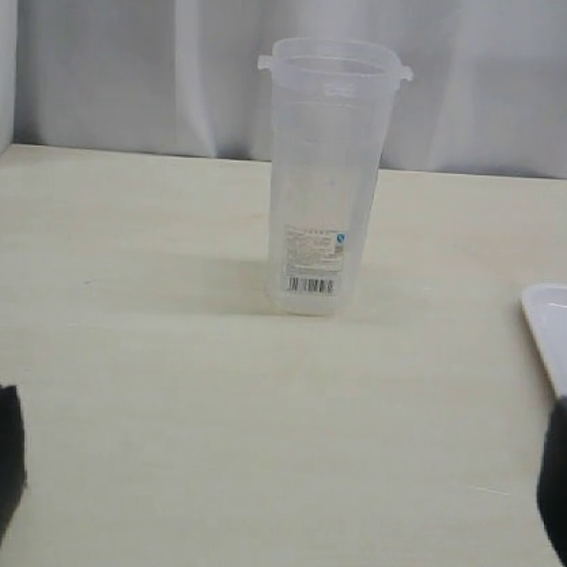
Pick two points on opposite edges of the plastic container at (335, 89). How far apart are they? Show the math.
Real span ≈ 17.7 cm
Edges: (335, 41), (335, 312)
Span in pixels = 312 − 41 = 271 px
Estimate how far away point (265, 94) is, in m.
0.64
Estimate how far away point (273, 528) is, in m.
0.32
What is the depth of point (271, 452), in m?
0.36
